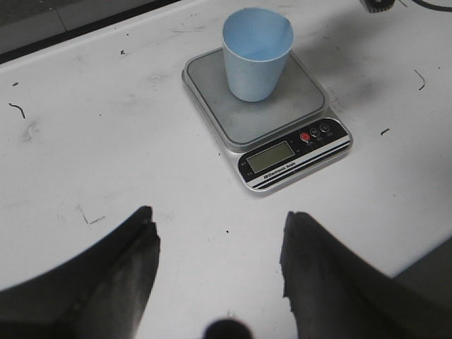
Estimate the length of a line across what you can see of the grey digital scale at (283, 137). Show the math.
Real size ≈ 14.3 cm
Opposite edges: (218, 136), (314, 80)
Size in pixels = sqrt((314 - 218)^2 + (136 - 80)^2) = 111 px
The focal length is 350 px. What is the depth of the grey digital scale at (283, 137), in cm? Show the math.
Depth = focal length * real size / size in pixels = 350 * 14.3 / 111 = 45.1 cm
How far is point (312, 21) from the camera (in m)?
0.541
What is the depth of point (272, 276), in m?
0.357
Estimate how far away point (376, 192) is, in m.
0.404
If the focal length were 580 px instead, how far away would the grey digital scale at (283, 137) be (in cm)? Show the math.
Depth = focal length * real size / size in pixels = 580 * 14.3 / 111 = 74.7 cm
